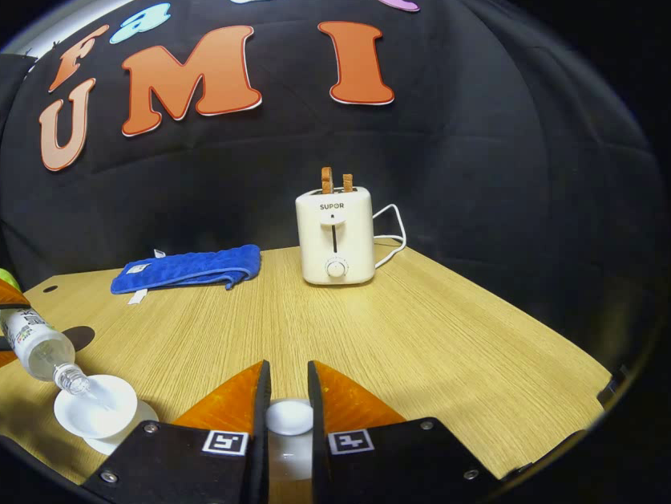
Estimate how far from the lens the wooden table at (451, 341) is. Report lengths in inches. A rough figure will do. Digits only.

11

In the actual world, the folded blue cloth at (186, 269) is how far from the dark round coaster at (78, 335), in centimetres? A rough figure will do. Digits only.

30

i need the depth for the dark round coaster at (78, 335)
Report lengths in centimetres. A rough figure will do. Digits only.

25

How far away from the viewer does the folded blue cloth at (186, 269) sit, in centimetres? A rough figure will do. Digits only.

50

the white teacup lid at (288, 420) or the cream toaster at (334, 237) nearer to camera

white teacup lid

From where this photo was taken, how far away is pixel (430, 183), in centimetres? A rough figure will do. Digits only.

71

